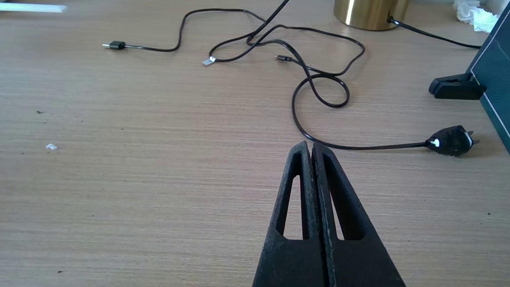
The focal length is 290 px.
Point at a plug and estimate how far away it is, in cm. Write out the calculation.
Pixel: (452, 141)
Endpoints: (443, 129), (461, 155)
Apparent span = √((461 − 443)² + (155 − 129)²) = 32 px
Actual span ≈ 3.4 cm
Depth = focal length × actual span ÷ apparent span = 290 × 3.4 ÷ 32 = 30.8 cm
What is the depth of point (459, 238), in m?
0.26
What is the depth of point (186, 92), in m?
0.36
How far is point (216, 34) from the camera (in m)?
0.44
